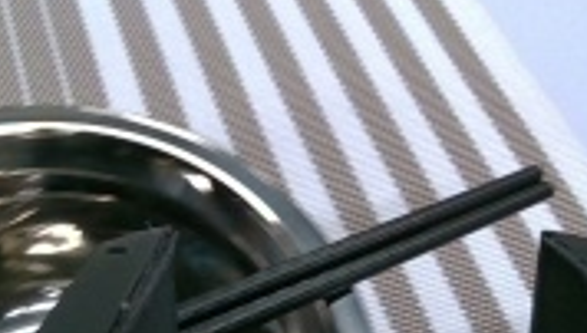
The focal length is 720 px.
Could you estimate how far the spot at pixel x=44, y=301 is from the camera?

approximately 0.179 meters

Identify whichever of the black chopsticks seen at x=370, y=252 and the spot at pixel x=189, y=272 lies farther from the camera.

the spot at pixel x=189, y=272

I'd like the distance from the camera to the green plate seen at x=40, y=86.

not in this picture

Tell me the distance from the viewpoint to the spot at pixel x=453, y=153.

approximately 0.243 meters

